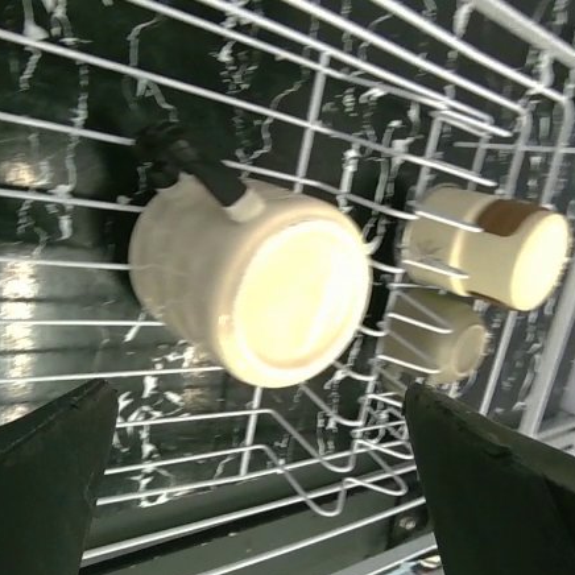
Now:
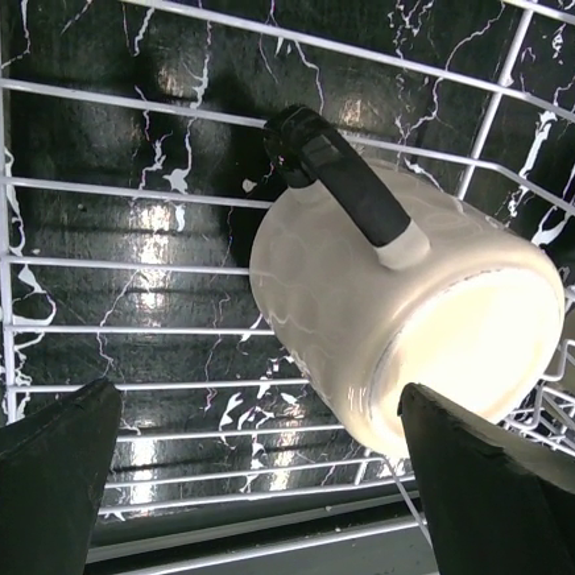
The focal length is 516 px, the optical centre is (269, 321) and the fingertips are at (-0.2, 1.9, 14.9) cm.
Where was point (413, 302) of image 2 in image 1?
[256, 242]
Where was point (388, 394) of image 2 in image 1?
[249, 325]
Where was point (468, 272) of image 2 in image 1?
[293, 221]
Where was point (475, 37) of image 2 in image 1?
[290, 93]
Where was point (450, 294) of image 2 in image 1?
[281, 236]
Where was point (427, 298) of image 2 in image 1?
[266, 238]
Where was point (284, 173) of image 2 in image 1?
[153, 175]
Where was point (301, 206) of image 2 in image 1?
[168, 202]
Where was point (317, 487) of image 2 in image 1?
[207, 480]
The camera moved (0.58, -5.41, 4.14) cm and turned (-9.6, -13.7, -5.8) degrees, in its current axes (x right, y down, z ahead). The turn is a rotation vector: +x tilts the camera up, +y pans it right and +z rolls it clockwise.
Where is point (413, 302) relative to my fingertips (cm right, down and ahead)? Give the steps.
Same point in image 1: (256, 242)
Lens distortion: small
Without the rotation = (256, 242) rotated by (9.6, 13.7, 5.8) degrees = (397, 152)
Shift in y = 152 - 302 = -150 px
Pixels from centre = 152 - 321 = -169 px
Depth = (focal length × move down - pixels from centre × move ahead) / shift = (516 × (-5.41) - (-169) × 4.14) / (-150) = (-2791.56 - (-699.66)) / (-150) = -2091.9 / (-150) = 13.9 cm
Right of the camera = (x - centre x) × depth / focal length = (413 - 269) × 13.9 / 516 = 3.9 cm
Down from the camera = (y - centre y) × depth / focal length = (302 - 321) × 13.9 / 516 = -0.5 cm
Offset = (right, down, depth) - fingertips = (3.9, -0.5, 13.9) - (-0.2, 1.9, 14.9) = (4.1, -2.4, -1.0) cm
Would closing now pinch that exact spot? no
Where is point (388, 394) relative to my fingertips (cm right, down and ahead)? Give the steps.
Same point in image 1: (249, 325)
Lens distortion: small
Without the rotation = (249, 325) rotated by (9.6, 13.7, 5.8) degrees = (379, 241)
Shift in y = 241 - 394 = -153 px
Pixels from centre = 241 - 321 = -80 px
Depth = (focal length × move down - pixels from centre × move ahead) / shift = (516 × (-5.41) - (-80) × 4.14) / (-153) = (-2791.56 - (-331.2)) / (-153) = -2460.36 / (-153) = 16.1 cm
Right of the camera = (x - centre x) × depth / focal length = (388 - 269) × 16.1 / 516 = 3.7 cm
Down from the camera = (y - centre y) × depth / focal length = (394 - 321) × 16.1 / 516 = 2.3 cm
Offset = (right, down, depth) - fingertips = (3.7, 2.3, 16.1) - (-0.2, 1.9, 14.9) = (3.9, 0.4, 1.2) cm
Would closing now pinch that exact spot? maybe
